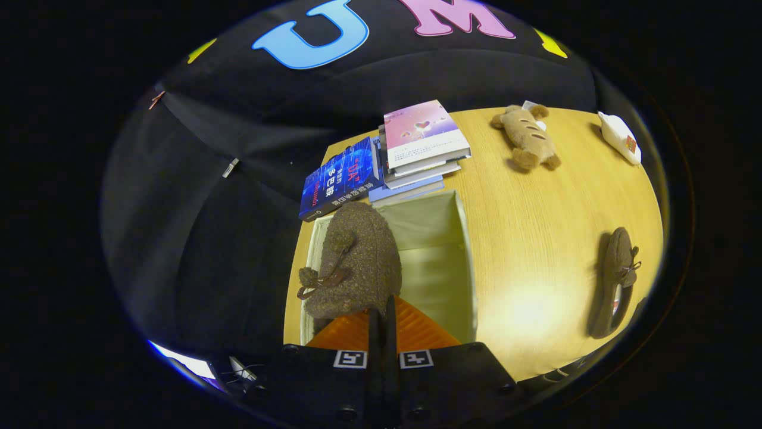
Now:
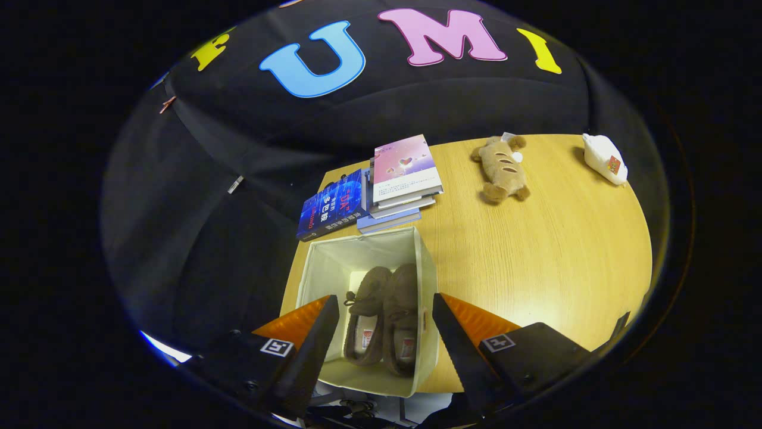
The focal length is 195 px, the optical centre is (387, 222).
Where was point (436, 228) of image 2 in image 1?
[464, 197]
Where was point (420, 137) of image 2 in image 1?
[435, 102]
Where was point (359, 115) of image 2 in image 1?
[364, 83]
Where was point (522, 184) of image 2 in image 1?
[553, 152]
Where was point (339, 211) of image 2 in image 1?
[347, 182]
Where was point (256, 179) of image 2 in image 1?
[252, 160]
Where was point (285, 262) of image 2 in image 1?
[288, 247]
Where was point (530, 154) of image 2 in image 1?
[552, 125]
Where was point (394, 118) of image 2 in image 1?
[402, 85]
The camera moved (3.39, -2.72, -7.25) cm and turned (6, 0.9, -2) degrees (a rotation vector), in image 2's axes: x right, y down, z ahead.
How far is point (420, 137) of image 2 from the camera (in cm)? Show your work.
In image 1: (435, 102)
Lens distortion: too large to triangulate
Estimated depth ≈ 54.0 cm
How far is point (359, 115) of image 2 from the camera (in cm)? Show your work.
In image 1: (364, 83)
Lens distortion: too large to triangulate
Estimated depth ≈ 59.3 cm
